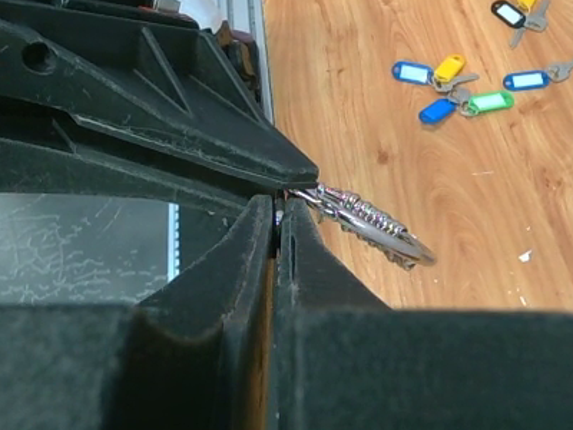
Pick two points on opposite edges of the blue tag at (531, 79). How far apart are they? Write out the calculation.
Physical size: about 4.9 cm
Opposite edges: (503, 83), (548, 77)
Apparent size = sqrt((548 - 503)^2 + (83 - 77)^2) = 45 px
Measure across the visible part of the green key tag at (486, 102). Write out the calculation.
Physical size: about 5.1 cm
Opposite edges: (467, 106), (514, 98)
Apparent size = sqrt((514 - 467)^2 + (106 - 98)^2) = 48 px
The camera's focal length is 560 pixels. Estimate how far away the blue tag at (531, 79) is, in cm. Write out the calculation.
Distance from the camera = focal length * physical size / apparent size = 560 * 4.9 / 45 = 61.0 cm
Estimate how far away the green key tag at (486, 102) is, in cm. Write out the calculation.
Distance from the camera = focal length * physical size / apparent size = 560 * 5.1 / 48 = 59.5 cm
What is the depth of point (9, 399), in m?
0.030
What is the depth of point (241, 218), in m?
0.124
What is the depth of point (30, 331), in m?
0.032
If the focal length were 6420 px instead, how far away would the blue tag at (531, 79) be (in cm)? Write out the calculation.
Distance from the camera = focal length * physical size / apparent size = 6420 * 4.9 / 45 = 699.1 cm
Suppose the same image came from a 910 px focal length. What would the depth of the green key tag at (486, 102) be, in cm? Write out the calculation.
Distance from the camera = focal length * physical size / apparent size = 910 * 5.1 / 48 = 96.7 cm
